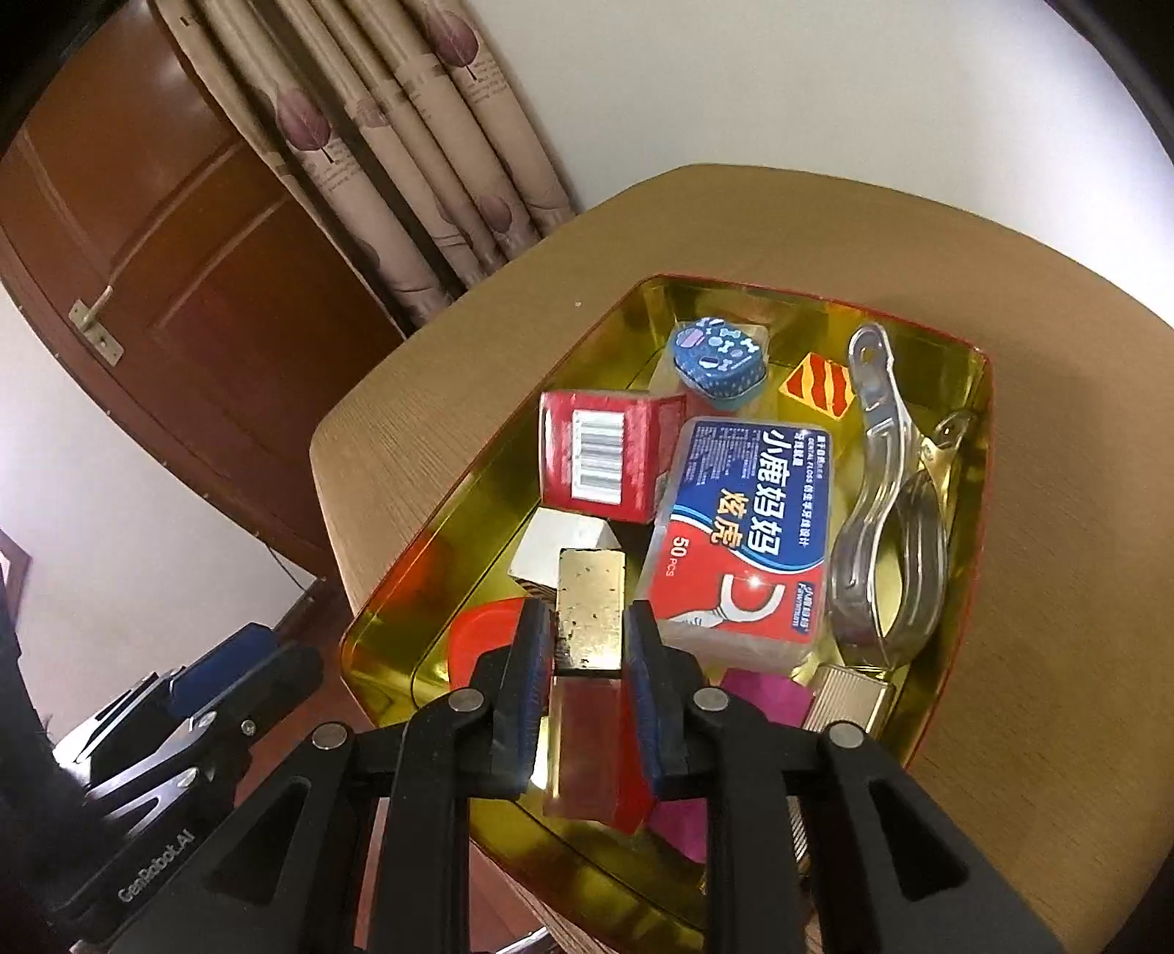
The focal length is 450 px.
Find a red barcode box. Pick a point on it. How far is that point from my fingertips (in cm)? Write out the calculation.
Where the fingertips would meet: pixel (586, 622), depth ≈ 12.9 cm
Red barcode box: pixel (605, 445), depth ≈ 17.8 cm
Forward = object depth - fingertip depth = 17.8 - 12.9 = 4.9 cm
Right of the fingertips ≈ 0.8 cm
Down from the fingertips ≈ -5.7 cm
Straight-line distance = √(forward² + right² + down²) = √(4.9² + 0.8² + (-5.7)²) = 7.6 cm
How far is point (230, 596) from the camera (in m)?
0.994
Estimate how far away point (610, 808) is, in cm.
11.1
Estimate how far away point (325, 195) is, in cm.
53.1
